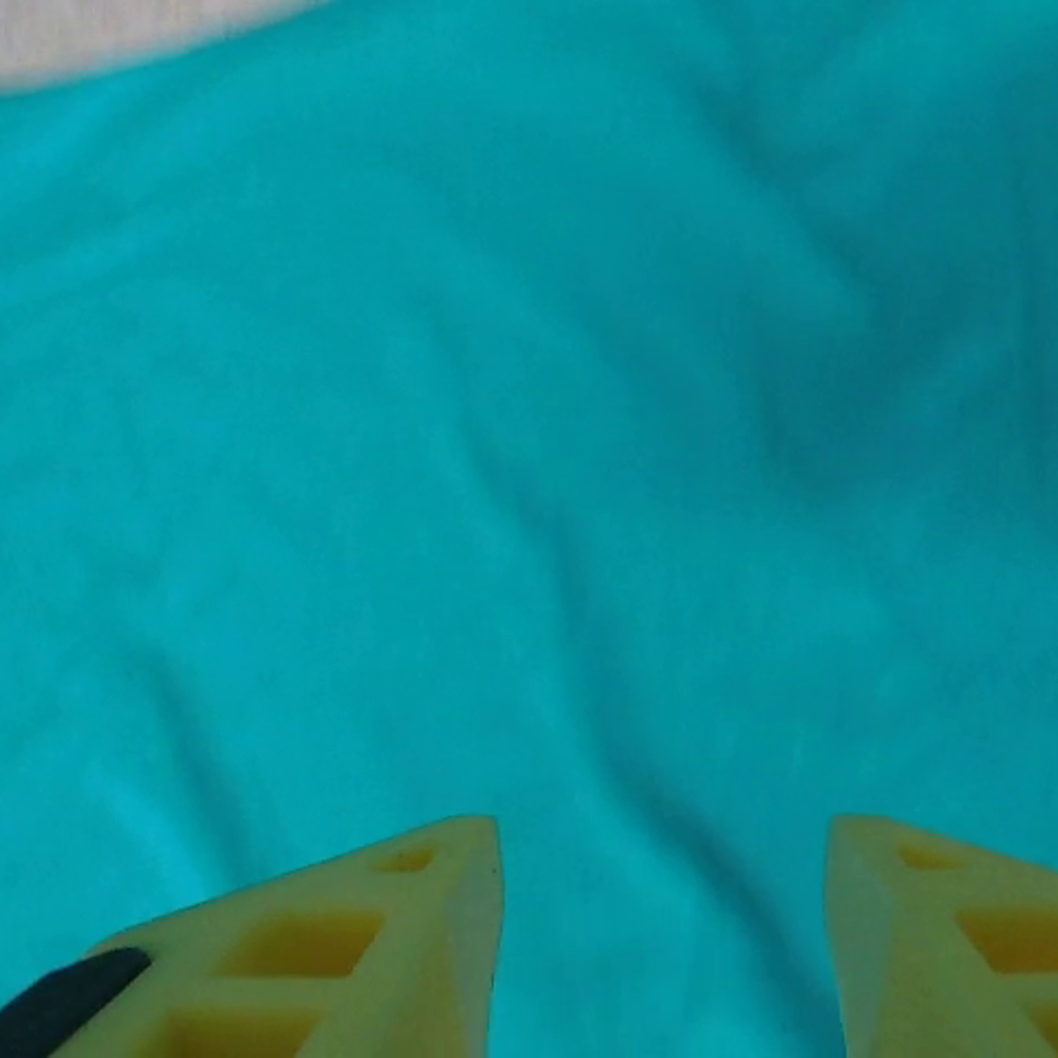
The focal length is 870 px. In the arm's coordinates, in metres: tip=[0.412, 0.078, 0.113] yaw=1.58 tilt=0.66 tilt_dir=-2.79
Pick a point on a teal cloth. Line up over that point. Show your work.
Teal cloth: at (618, 428)
Where the gripper would land: (777, 762)
Gap right in the picture ≈ -0.036 m
Gap up in the picture ≈ 0.078 m
Picture right, in the arm's axes = (cos(yaw), sin(yaw)) = (cos(1.58), sin(1.58)) = (-0.009, 1.000)
Picture up, in the arm's axes = (-sin(yaw), cos(yaw)) = (-1.000, -0.009)
Move = gap right × picture right + gap up × picture up = -0.036 × (-0.009, 1.000) + 0.078 × (-1.000, -0.009) = (-0.078, -0.037) m
Goal = tip + move = (0.412, 0.078) + (-0.078, -0.037) = (0.334, 0.041) m
Length of the move = √((-0.078)² + (-0.037)²) = 0.086 m
Lined up to begin with (within 0.02 m)? 0.086 ≥ 0.02, so no
